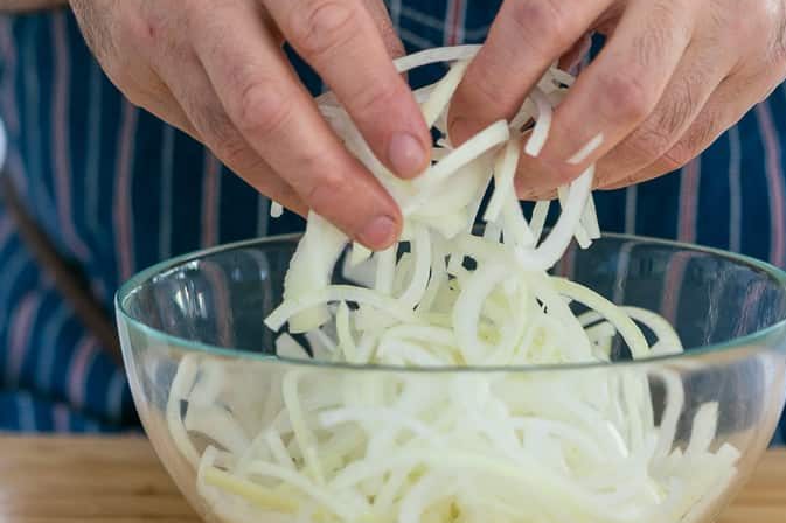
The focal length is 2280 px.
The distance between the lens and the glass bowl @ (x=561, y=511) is 0.744 m.
